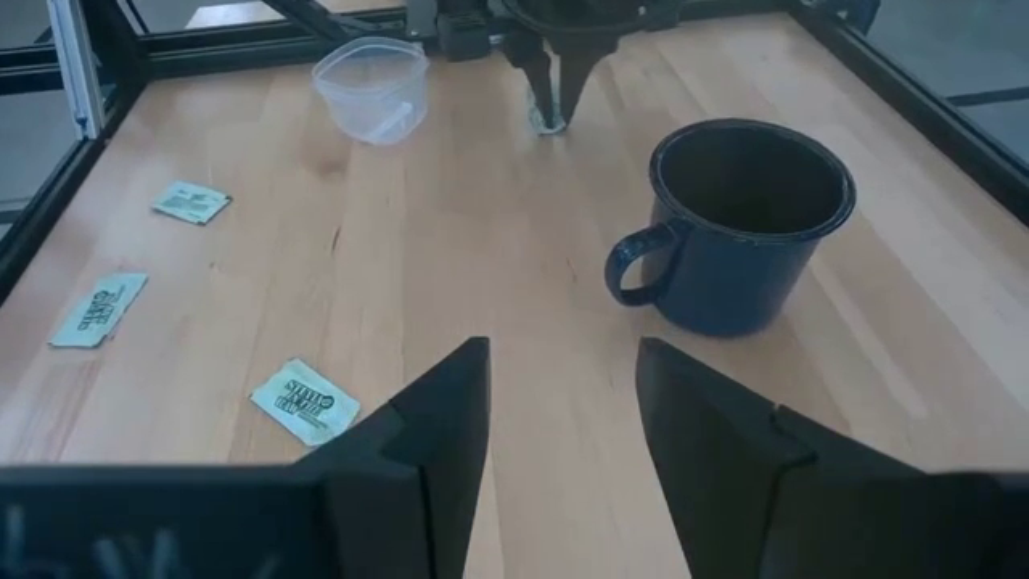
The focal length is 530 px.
How much does the black mug measure along its longest side?
(A) 23.1cm
(B) 77.0cm
(C) 42.2cm
(D) 12.7cm
Answer: D
Confirm or deny: the black mug is wider than 4cm.
(A) Yes
(B) No
Answer: A
